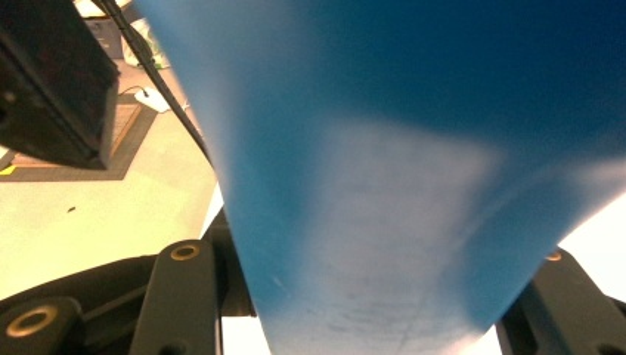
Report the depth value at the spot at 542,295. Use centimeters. 6.3 cm.
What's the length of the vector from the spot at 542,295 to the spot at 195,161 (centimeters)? 142.7 cm.
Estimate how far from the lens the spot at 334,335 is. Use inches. 3.0 in.
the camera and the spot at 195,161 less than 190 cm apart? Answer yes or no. Yes.
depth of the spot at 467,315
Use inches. 2.8 in.
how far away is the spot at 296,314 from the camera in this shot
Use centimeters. 7.5 cm.
